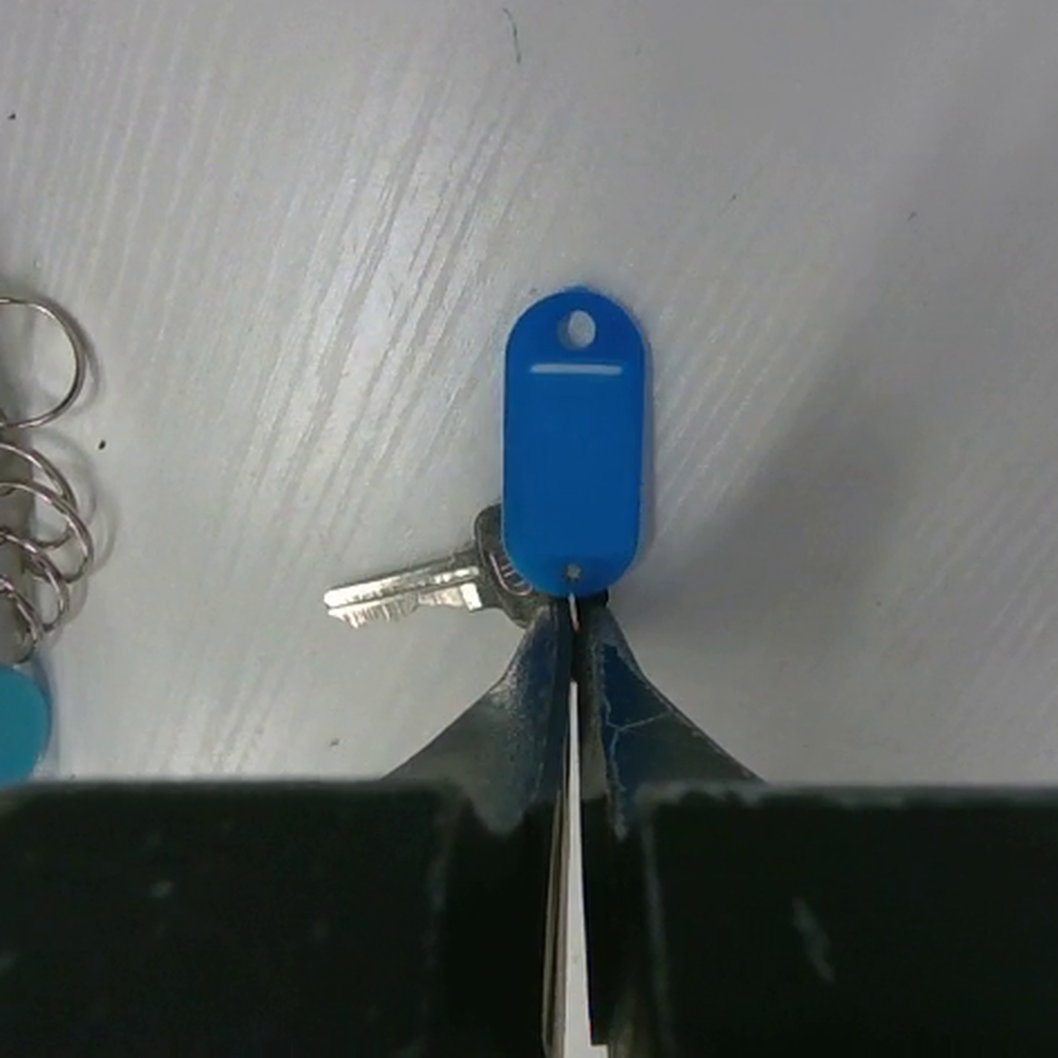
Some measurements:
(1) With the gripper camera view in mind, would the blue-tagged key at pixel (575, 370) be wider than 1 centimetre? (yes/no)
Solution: Yes
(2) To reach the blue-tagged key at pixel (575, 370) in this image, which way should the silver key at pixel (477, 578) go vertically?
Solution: Up
